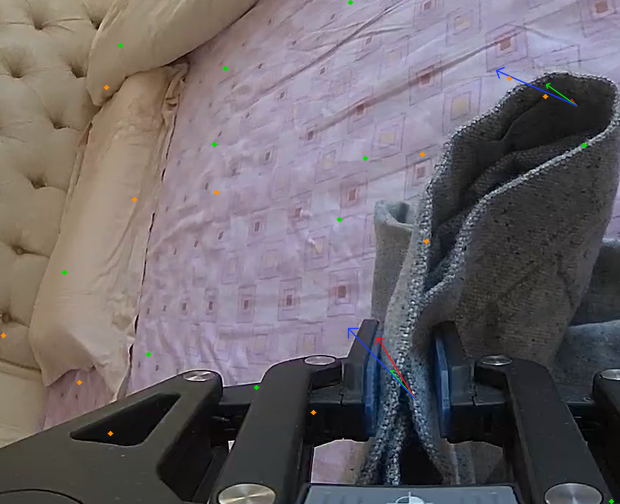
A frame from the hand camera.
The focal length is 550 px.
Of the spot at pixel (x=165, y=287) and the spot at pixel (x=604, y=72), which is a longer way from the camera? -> spot at pixel (x=165, y=287)
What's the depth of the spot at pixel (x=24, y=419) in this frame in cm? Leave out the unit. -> 114.7
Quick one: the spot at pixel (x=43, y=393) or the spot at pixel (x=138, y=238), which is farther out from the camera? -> spot at pixel (x=43, y=393)
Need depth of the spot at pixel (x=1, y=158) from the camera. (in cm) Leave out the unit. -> 117.2
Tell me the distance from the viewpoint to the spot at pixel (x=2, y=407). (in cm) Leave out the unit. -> 112.2
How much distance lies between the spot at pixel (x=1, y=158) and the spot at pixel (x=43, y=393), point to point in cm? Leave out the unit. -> 55.5
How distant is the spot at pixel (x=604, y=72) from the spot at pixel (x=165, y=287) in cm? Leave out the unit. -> 66.9
